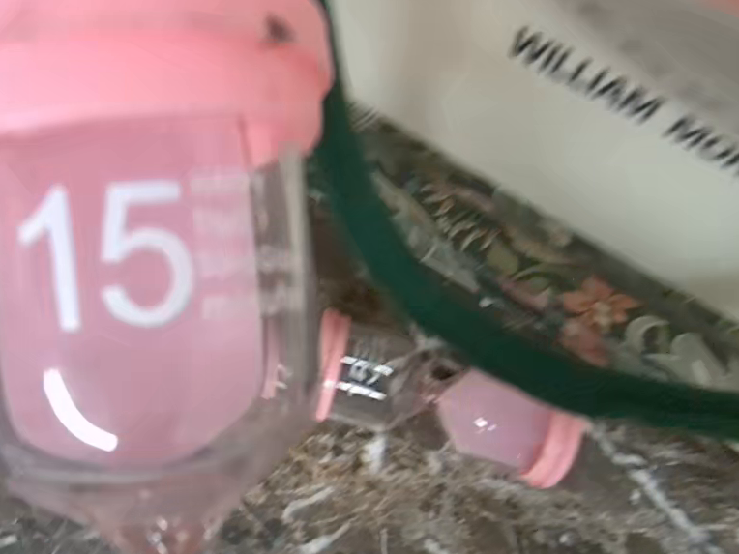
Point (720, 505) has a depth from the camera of 296 mm.
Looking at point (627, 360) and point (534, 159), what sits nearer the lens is point (534, 159).
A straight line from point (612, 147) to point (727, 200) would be 30 mm long.
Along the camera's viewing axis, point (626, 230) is 215 mm out.
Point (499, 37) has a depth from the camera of 186 mm.
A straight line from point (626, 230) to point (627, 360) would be 100 mm long.
